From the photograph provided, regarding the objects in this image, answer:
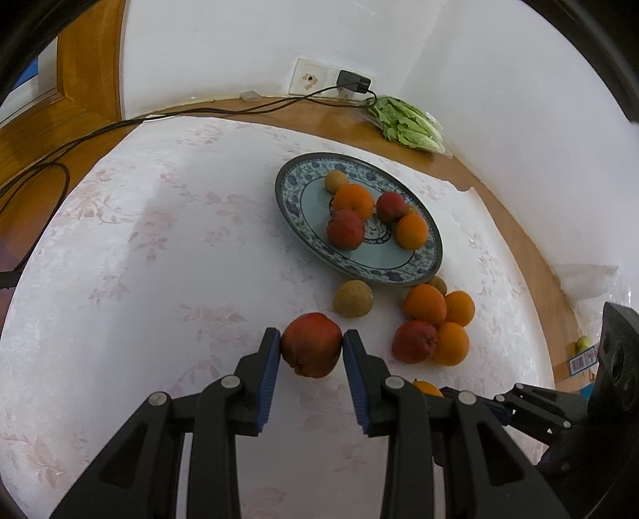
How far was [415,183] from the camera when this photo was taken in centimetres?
33.4

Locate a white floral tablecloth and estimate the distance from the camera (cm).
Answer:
[139, 259], 14.4 cm

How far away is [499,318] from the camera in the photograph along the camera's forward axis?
0.229m

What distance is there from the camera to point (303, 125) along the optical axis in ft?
1.138

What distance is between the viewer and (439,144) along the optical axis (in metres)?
0.434

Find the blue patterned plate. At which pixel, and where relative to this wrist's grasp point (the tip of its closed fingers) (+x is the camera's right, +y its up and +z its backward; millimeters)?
(433, 261), offset (117, 47, -82)

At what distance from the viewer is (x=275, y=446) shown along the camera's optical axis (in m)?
0.112

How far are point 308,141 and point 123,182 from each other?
0.814ft

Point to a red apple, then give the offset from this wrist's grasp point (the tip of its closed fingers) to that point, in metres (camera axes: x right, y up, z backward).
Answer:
(313, 344), offset (0.002, 0.002, 0.019)

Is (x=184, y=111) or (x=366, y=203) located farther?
(x=184, y=111)

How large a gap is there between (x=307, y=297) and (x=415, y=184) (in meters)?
0.276

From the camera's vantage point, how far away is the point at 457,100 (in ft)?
1.576

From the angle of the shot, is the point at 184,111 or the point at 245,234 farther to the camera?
the point at 184,111

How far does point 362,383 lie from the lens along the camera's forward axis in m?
0.081

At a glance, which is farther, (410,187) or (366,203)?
(410,187)

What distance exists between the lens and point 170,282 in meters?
0.144

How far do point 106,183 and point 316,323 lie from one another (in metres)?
0.234

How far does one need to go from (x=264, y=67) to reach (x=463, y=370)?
0.542 metres

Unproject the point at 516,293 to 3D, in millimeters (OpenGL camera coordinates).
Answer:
(307, -28, -269)

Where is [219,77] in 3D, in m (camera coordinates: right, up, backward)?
(-0.155, 0.338, -0.302)
